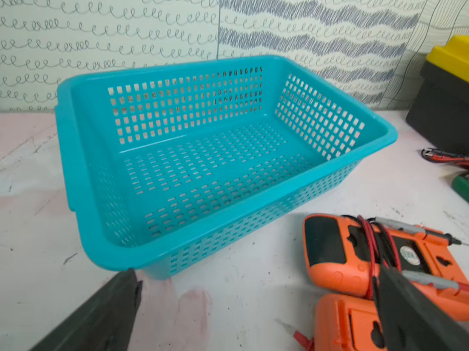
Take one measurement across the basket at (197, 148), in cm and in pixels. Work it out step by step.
Real span ≈ 30.8 cm
Edges: (66, 183), (383, 147)
Span in the image = √((383 - 66)² + (183 - 147)²) = 319 px
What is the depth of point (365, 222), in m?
0.28
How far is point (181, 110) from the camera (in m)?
0.40
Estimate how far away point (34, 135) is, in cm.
37.2
